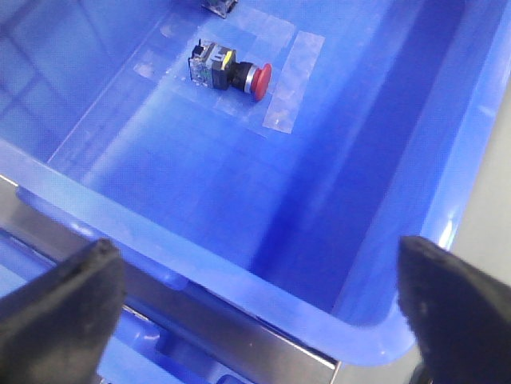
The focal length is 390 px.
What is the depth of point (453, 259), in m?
0.10
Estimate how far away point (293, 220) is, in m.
0.36
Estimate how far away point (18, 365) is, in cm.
7.1
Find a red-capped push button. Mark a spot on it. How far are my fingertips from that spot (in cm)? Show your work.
Where the fingertips would meet: at (254, 288), depth ≈ 11.6 cm
Red-capped push button: at (263, 75), depth ≈ 39.4 cm
Ahead = object depth - fingertip depth = 39.4 - 11.6 = 27.8 cm
Right of the fingertips ≈ 0.8 cm
Down from the fingertips ≈ -13.3 cm
Total distance = sqrt(ahead^2 + right^2 + down^2) = sqrt(27.8^2 + 0.8^2 + (-13.3)^2) = 30.8 cm
